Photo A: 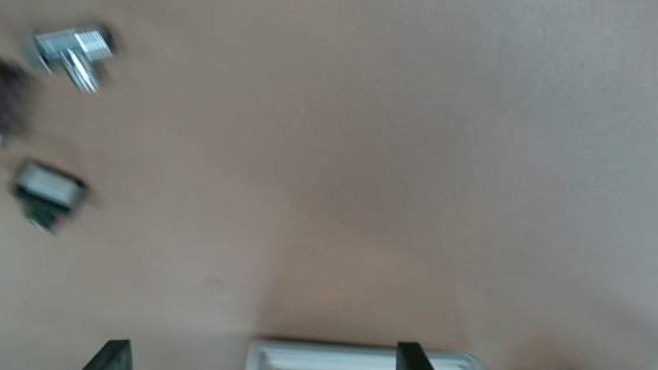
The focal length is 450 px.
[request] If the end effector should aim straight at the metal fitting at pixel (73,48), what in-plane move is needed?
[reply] 13.8 cm left / 15.1 cm up
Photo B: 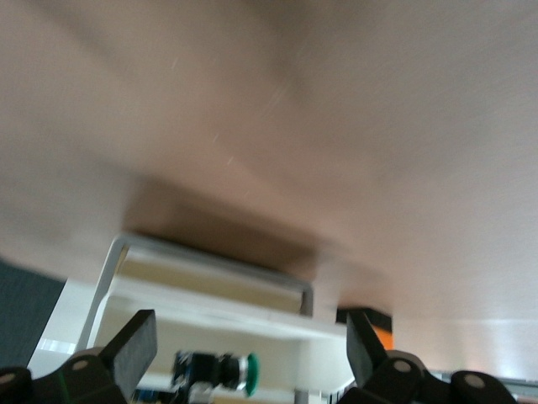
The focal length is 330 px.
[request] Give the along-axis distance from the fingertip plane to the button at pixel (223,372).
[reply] 14.0 cm
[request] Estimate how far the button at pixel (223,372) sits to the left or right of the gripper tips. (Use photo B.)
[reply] 3.7 cm left
